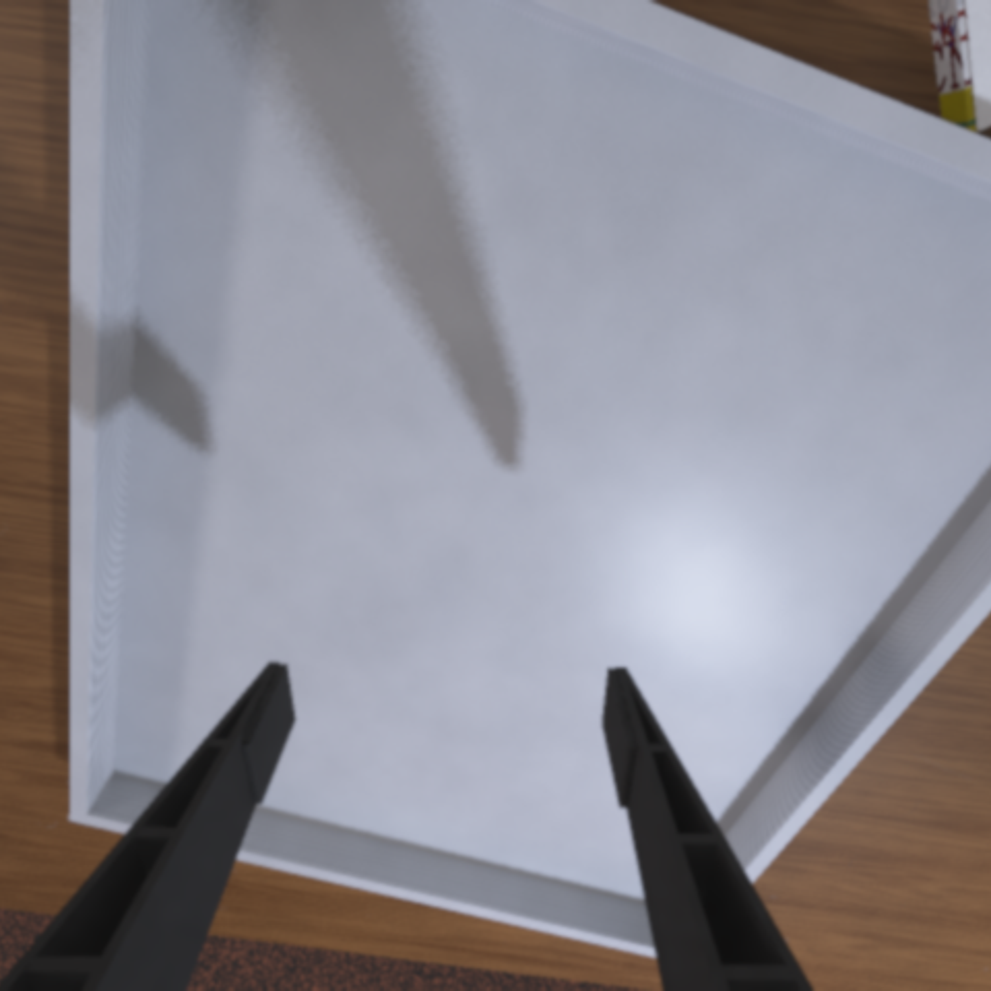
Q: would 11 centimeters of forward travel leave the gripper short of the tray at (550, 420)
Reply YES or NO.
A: NO
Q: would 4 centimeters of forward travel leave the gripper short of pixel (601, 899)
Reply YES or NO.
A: YES
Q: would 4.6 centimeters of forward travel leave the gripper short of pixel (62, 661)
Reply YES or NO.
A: YES
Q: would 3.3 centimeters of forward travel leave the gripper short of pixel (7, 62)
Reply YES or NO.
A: YES
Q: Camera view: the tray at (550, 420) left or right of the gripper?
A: right
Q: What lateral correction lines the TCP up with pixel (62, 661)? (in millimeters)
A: 153 millimeters to the left
